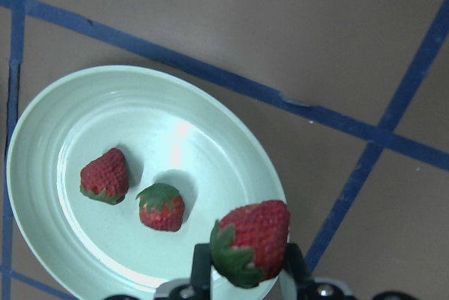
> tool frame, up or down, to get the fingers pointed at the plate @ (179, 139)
The gripper should go up.
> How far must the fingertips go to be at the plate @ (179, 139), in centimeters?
The plate @ (179, 139) is 10.0cm away.
